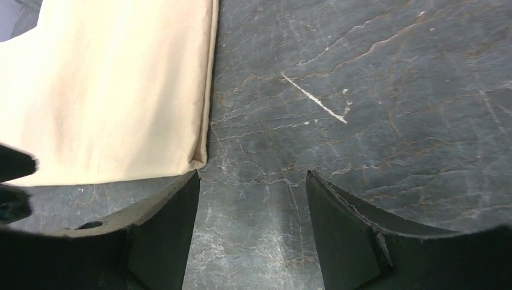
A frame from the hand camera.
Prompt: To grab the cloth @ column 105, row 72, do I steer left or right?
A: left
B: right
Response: A: left

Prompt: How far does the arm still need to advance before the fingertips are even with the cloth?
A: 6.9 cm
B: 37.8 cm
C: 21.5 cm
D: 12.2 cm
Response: C: 21.5 cm

